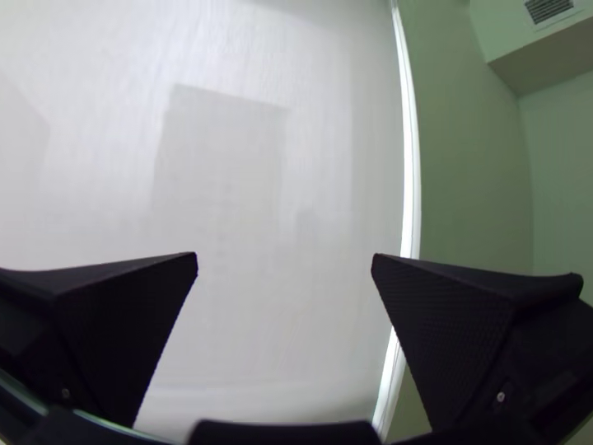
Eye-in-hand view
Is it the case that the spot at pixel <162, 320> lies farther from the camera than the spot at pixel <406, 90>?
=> no
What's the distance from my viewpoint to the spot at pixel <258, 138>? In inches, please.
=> 17.3
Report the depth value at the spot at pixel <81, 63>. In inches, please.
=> 11.8
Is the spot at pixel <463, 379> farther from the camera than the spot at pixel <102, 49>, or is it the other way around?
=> spot at pixel <102, 49>
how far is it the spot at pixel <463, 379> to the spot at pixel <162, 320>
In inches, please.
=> 3.5
